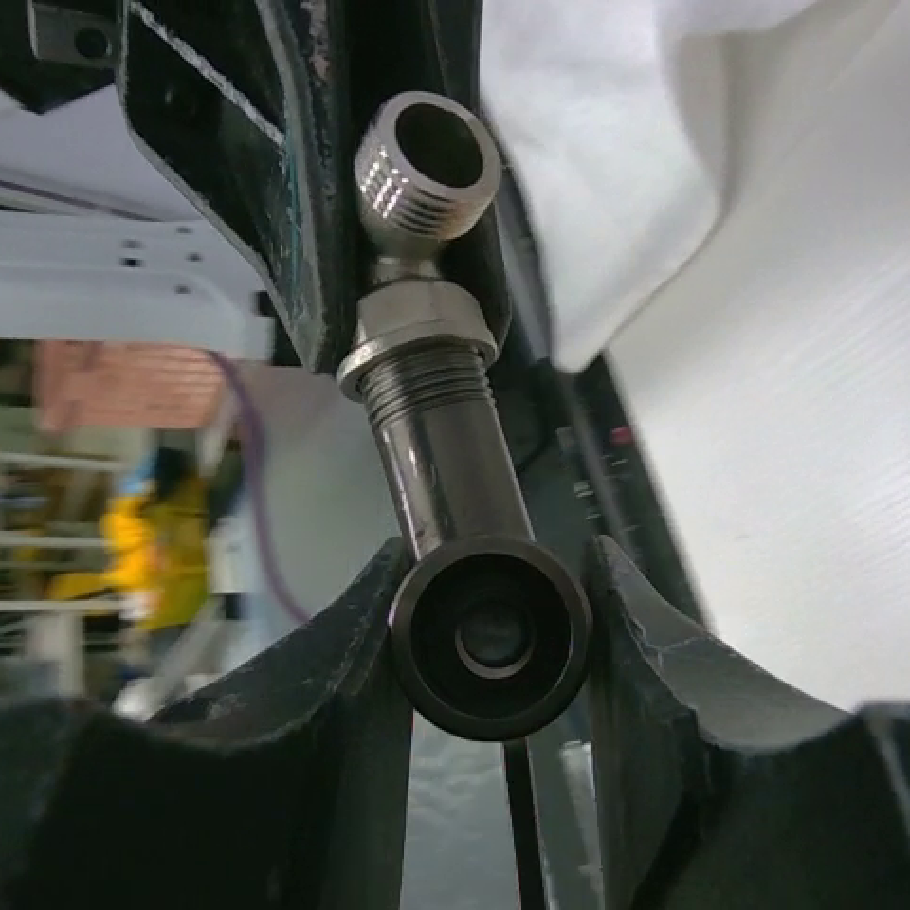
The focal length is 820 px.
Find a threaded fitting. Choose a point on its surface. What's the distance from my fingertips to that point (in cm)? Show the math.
Where the fingertips would meet: pixel (500, 550), depth ≈ 15.0 cm
Threaded fitting: pixel (427, 169), depth ≈ 11.6 cm
Ahead = object depth - fingertip depth = 11.6 - 15.0 = -3.4 cm
Right of the fingertips ≈ -1.0 cm
Down from the fingertips ≈ -5.8 cm
Straight-line distance = sqrt(ahead^2 + right^2 + down^2) = sqrt((-3.4)^2 + (-1.0)^2 + (-5.8)^2) = 6.8 cm
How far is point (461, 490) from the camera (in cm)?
11.9
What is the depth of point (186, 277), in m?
0.403
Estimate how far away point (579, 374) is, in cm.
45.7
